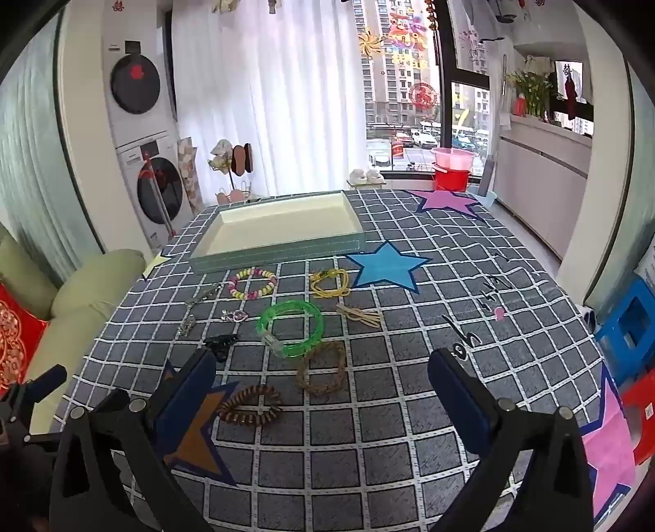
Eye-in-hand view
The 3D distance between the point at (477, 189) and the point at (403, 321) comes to two hundred eighteen centimetres.
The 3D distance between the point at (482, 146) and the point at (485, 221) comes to two hundred one centimetres.
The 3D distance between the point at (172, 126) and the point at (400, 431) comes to two hundred forty centimetres.
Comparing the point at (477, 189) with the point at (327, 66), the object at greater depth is the point at (477, 189).
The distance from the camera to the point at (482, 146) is one hundred seventy-two centimetres.
